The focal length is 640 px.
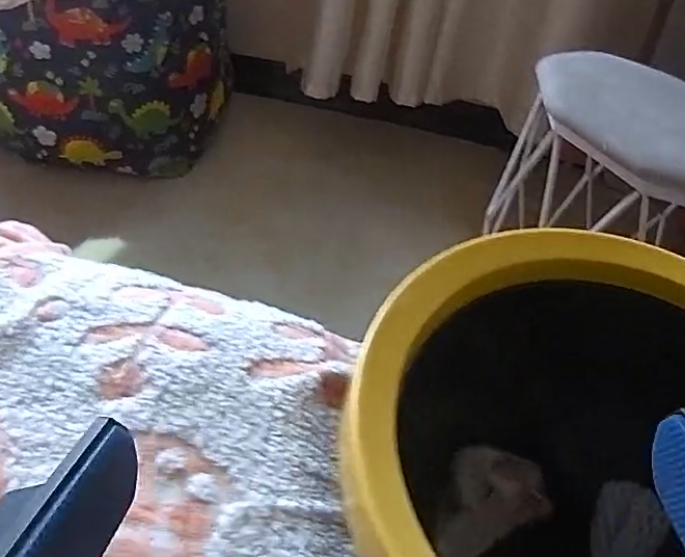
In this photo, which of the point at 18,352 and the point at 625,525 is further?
the point at 625,525

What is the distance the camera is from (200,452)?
23.1cm

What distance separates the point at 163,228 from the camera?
1.073 m

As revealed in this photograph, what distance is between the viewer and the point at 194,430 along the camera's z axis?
0.236 m

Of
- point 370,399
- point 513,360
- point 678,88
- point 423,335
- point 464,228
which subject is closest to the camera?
point 370,399

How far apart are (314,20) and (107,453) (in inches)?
48.41

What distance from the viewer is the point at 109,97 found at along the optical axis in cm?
99.6

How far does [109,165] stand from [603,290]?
3.233 ft

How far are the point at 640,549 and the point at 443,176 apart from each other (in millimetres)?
1030

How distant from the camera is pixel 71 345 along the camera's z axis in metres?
0.249

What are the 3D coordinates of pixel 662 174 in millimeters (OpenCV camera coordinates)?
(337, -109, 610)

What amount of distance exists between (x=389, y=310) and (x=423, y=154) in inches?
44.81

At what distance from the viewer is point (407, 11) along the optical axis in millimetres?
1139

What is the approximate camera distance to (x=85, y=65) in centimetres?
94.6

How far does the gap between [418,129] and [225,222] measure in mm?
539

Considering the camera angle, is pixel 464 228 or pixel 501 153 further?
pixel 501 153

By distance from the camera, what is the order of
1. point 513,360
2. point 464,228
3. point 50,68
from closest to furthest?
point 513,360
point 50,68
point 464,228

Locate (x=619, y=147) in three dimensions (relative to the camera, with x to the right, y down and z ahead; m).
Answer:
(0.296, -0.140, 0.631)

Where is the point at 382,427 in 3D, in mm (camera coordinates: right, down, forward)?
(14, 53, 223)

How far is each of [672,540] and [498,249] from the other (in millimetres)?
231

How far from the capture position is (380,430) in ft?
0.727

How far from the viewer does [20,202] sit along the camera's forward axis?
1061 millimetres
